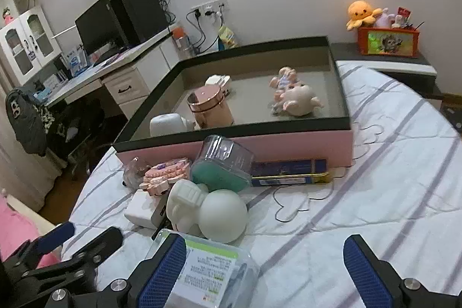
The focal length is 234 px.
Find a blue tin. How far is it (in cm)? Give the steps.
Location: (291, 172)
Edges: (289, 160), (291, 185)
Size in the image = √((291 − 289)² + (185 − 160)²) = 25 px
Physical size ≈ 2.3 cm
Distance = focal length × physical size ÷ size in the image = 234 × 2.3 ÷ 25 = 21.5 cm
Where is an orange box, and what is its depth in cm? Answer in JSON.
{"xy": [387, 42], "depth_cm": 90.6}
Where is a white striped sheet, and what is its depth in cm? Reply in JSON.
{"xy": [381, 182], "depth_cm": 19.4}
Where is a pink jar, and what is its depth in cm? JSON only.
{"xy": [212, 108], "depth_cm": 26.1}
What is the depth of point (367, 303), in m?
0.079
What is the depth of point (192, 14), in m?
1.151
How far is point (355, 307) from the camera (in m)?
0.135
